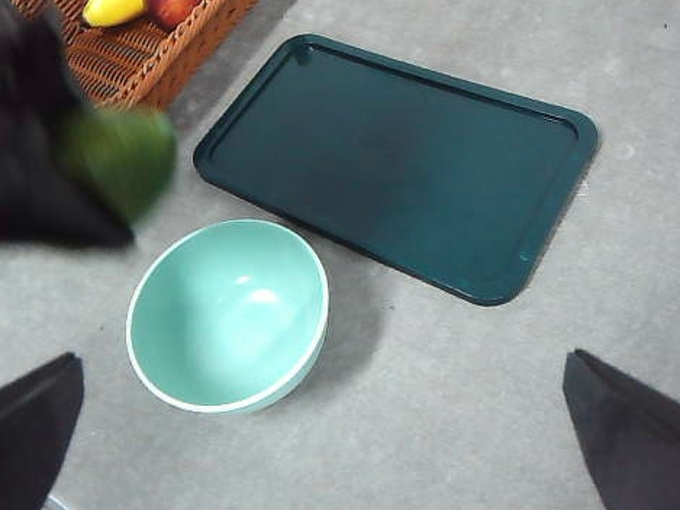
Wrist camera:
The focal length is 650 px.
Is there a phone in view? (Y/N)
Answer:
N
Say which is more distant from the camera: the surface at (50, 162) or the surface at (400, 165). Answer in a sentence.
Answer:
My answer is the surface at (400, 165).
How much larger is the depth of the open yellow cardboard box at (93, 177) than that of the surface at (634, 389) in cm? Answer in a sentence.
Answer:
I can't answer that: there isn't an open yellow cardboard box in the photo.
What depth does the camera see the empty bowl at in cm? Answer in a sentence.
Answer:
That's 42.7 cm.
